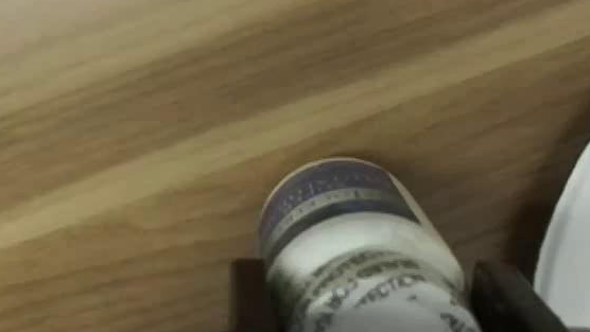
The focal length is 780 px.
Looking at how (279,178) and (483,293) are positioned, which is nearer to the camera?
(483,293)

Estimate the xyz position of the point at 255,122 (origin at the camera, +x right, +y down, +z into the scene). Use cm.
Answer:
(-1.2, -1.3, 22.8)

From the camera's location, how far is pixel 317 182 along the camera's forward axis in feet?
0.667

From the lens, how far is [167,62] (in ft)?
0.728

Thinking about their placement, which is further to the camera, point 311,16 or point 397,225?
point 311,16

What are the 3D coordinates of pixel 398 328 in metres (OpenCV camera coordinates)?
(0.019, 0.031, 0.148)

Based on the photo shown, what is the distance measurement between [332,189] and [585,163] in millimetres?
71

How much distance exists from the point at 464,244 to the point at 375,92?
55 millimetres

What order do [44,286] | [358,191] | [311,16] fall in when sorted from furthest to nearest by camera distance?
[44,286]
[311,16]
[358,191]

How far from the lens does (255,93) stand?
0.225 metres

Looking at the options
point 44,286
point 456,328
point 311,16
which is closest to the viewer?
point 456,328

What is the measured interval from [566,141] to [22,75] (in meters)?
0.158

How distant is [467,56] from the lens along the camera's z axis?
22.4 cm

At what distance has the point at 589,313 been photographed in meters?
0.230

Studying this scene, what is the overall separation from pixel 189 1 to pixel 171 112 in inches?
1.27

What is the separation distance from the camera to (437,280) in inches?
5.96

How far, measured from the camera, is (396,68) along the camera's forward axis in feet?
0.735

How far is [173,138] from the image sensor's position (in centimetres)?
22.8

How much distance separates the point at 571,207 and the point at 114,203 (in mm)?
131

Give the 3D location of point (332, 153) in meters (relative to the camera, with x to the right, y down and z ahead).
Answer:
(0.011, -0.004, 0.231)

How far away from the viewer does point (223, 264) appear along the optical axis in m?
0.241

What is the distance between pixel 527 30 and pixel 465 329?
10.5 cm

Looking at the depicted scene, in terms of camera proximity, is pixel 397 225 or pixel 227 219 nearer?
pixel 397 225
